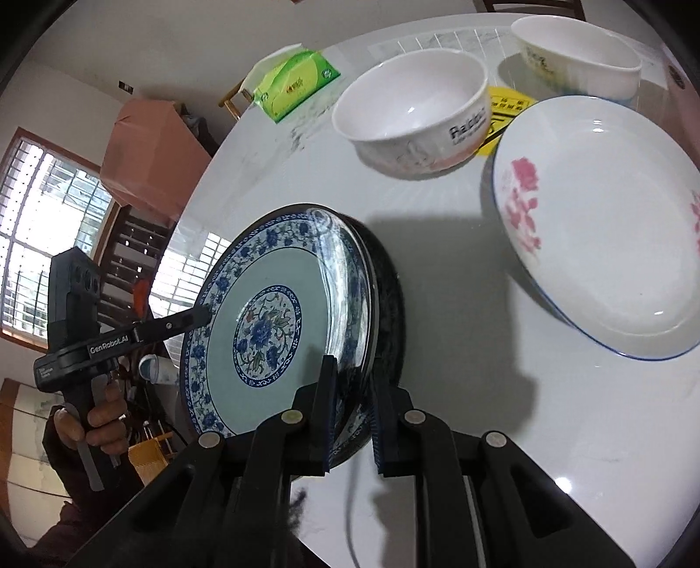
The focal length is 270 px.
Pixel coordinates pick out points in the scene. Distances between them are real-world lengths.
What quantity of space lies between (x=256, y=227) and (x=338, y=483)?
0.201 metres

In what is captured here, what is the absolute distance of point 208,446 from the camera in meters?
0.063

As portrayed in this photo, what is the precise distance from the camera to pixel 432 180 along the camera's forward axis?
178 mm

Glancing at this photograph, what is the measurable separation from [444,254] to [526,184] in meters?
0.071

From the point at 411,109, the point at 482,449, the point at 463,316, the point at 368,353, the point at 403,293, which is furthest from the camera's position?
the point at 411,109

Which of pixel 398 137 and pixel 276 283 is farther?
pixel 276 283

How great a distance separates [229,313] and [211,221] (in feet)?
0.837

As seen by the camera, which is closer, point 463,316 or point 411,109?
point 463,316

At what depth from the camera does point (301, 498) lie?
0.162m

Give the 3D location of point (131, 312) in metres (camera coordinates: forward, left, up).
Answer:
(2.166, 2.291, -0.159)

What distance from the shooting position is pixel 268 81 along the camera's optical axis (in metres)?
0.316

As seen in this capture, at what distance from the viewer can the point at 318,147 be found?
27.3 cm

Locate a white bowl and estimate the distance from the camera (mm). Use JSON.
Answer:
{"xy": [416, 114], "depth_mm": 191}

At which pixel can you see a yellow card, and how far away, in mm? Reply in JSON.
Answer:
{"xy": [508, 109], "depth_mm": 154}

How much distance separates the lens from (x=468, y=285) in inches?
5.73

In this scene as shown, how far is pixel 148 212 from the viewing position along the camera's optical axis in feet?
6.027

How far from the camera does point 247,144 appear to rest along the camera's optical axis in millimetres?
415

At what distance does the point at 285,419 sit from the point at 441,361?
0.097 meters

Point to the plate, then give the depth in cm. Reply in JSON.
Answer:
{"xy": [271, 332], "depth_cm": 17.9}

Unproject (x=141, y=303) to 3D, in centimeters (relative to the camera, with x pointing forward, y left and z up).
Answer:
(197.4, 194.2, -5.4)
